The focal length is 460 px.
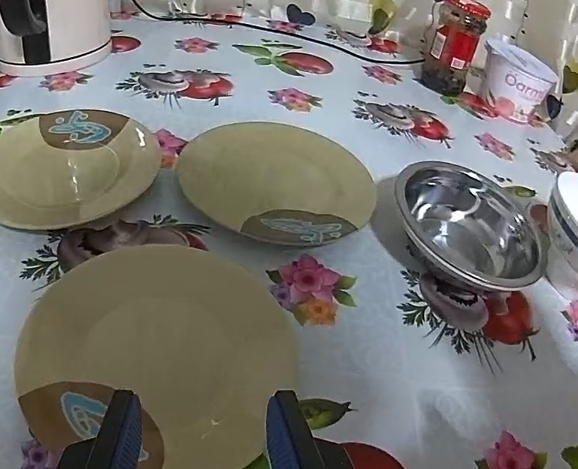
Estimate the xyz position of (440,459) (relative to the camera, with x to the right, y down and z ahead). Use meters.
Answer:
(0.089, 0.119, 0.223)

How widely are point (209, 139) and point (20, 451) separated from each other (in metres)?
0.264

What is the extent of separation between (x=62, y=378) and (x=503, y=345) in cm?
27.9

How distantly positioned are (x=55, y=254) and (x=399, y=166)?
300 millimetres

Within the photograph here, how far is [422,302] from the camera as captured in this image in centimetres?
30.2

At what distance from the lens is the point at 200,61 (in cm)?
51.0

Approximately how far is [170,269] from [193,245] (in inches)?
1.39

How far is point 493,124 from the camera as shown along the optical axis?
21.90 inches

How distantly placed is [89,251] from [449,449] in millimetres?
250

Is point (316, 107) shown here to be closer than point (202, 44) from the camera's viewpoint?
Yes

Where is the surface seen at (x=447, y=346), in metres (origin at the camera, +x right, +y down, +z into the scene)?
(0.104, 0.068, 0.280)

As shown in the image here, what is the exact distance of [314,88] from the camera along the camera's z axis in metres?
0.500

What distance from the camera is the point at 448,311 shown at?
30.2 cm

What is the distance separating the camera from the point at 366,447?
22.1cm

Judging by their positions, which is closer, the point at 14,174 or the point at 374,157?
the point at 14,174

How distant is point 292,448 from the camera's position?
0.092 metres

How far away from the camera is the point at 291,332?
0.247m

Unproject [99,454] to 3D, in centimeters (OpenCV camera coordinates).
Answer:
(-3.7, 4.5, 8.0)

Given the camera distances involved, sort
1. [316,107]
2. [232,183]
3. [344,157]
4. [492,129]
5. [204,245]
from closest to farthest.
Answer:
[204,245] < [232,183] < [344,157] < [316,107] < [492,129]

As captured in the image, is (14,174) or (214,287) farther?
(14,174)

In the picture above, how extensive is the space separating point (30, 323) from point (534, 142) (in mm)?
611

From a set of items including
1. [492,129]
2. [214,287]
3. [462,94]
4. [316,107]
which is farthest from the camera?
[462,94]

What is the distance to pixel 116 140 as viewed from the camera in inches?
13.62
